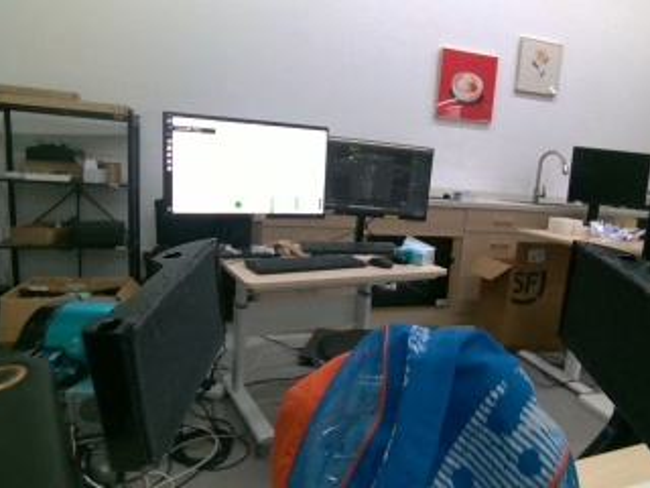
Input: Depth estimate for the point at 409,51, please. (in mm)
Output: ~3081 mm
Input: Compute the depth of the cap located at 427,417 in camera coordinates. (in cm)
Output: ~20.7 cm
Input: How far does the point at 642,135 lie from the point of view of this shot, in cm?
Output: ~363.6 cm
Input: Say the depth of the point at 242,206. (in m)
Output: ~1.657 m
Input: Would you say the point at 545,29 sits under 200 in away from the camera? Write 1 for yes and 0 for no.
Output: 1
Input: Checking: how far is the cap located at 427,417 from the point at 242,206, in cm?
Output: ~150.9 cm
